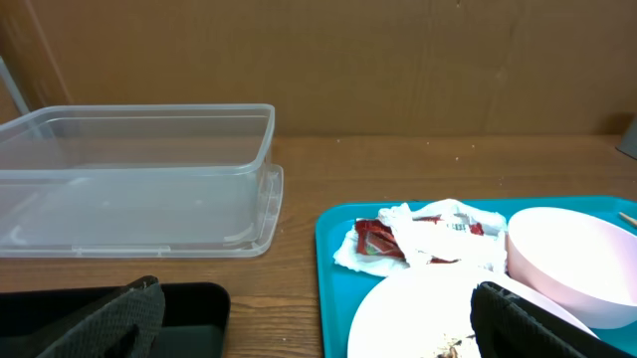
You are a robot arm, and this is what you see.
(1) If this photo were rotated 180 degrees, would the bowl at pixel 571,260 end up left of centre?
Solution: yes
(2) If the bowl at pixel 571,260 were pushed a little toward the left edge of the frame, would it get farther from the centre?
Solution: no
